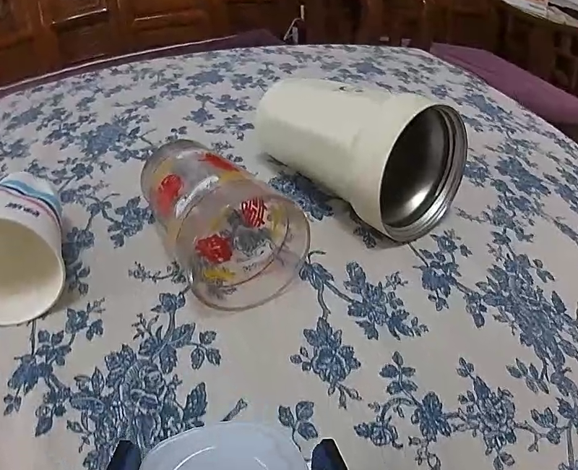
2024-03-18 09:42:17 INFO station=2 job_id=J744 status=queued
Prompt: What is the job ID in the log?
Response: The job ID in the log is J744.

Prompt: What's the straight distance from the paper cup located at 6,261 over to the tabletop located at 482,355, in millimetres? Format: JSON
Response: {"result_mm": 257}

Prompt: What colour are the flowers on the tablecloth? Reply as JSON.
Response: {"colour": "blue"}

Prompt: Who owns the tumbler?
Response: Can't tell from the photo.

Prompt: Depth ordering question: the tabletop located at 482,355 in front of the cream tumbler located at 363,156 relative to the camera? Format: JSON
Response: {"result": true}

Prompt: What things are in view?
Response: A paper cup, a clear cup with red and yellow markings, and a cream tumbler lie on a floral tablecloth, with wooden furniture behind.

